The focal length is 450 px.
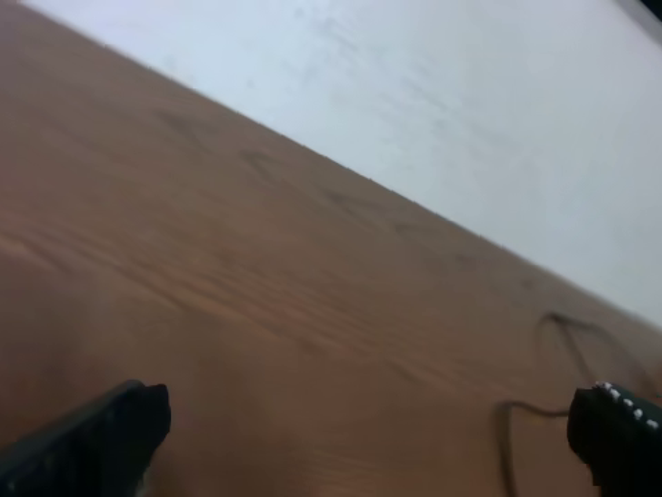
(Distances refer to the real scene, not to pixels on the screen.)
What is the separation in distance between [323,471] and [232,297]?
135 millimetres

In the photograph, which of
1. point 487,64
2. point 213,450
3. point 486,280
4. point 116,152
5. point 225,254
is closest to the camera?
point 213,450

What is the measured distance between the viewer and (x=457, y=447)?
1.099 feet

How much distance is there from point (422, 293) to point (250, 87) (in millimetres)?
317

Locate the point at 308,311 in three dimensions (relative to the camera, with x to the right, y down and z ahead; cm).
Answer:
(-1.7, 5.1, 36.5)

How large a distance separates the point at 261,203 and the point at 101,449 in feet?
1.22

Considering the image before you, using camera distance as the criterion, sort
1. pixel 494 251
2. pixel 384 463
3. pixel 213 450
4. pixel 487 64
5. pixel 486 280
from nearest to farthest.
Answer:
pixel 213 450 → pixel 384 463 → pixel 487 64 → pixel 486 280 → pixel 494 251

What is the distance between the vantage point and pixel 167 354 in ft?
0.90

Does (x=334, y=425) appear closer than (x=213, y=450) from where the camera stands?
No

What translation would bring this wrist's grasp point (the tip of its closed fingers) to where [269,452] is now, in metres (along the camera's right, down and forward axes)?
(-0.043, 0.083, 0.165)

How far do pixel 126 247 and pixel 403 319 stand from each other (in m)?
0.24

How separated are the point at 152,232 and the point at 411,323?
0.788 ft

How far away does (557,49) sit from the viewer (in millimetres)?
532

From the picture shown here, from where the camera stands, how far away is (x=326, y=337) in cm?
35.2

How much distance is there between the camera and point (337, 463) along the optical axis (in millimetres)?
275

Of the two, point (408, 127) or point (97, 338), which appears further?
point (408, 127)

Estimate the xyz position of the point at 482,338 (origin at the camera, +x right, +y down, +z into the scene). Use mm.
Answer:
(165, 99, 475)

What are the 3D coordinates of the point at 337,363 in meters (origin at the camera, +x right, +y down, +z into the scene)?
(0.005, 0.087, 0.338)

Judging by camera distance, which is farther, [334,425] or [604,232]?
[604,232]

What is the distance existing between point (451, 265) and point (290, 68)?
1.025 feet

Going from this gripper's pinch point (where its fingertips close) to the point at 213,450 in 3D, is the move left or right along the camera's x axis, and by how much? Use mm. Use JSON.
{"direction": "left", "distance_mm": 71}

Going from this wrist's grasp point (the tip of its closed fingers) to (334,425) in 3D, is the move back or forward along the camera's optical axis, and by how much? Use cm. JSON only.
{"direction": "forward", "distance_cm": 20.0}

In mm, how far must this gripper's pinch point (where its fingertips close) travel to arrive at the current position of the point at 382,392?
259

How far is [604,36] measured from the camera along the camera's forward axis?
0.53 meters

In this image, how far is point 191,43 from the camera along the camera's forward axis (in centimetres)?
51.7

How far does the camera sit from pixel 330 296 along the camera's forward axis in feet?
1.29

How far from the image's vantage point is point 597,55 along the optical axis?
21.28 inches
